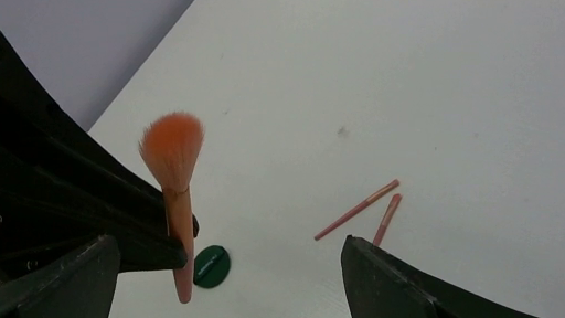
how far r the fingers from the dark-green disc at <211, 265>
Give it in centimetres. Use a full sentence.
Measured from the fingertips, the dark-green disc at <211, 265> is 35.6 centimetres away.
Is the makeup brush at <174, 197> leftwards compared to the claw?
Yes.
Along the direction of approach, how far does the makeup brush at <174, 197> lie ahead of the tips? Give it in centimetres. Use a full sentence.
Depth-wise, along the approach, the makeup brush at <174, 197> lies in front of the fingers by 2.2 centimetres.
